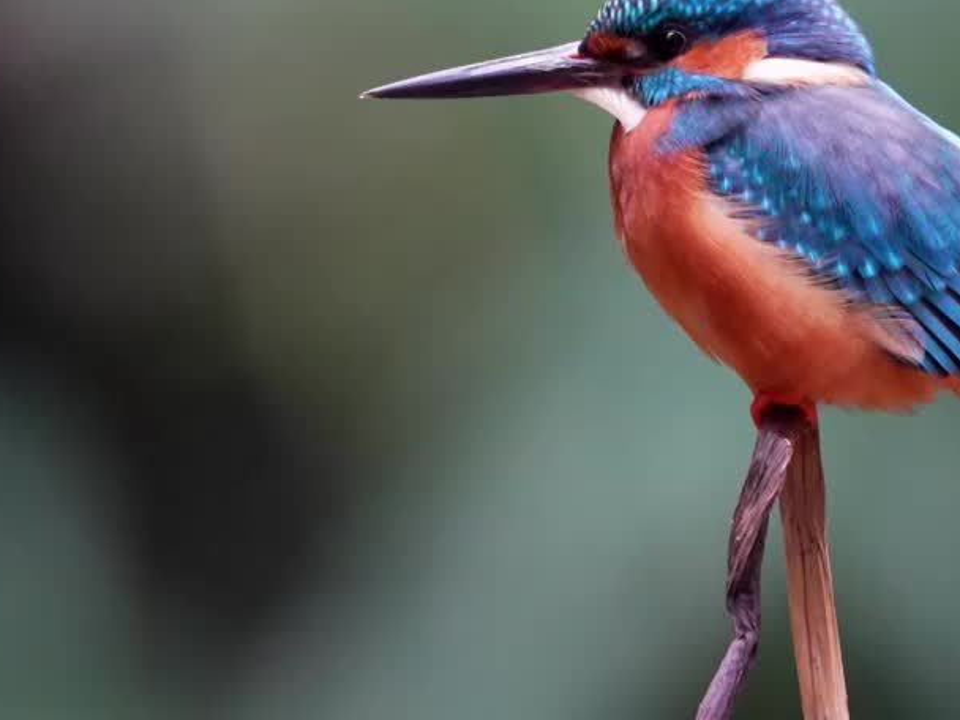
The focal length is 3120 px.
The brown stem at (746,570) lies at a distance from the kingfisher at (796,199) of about 3.3in.
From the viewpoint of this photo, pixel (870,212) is 20.6in away.
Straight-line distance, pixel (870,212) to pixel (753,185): 0.8in.
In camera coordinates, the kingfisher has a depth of 20.9in.
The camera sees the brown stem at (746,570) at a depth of 18.5in.
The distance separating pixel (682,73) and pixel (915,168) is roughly 1.7in.
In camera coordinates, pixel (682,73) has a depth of 21.3in.
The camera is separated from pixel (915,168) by 20.6in.
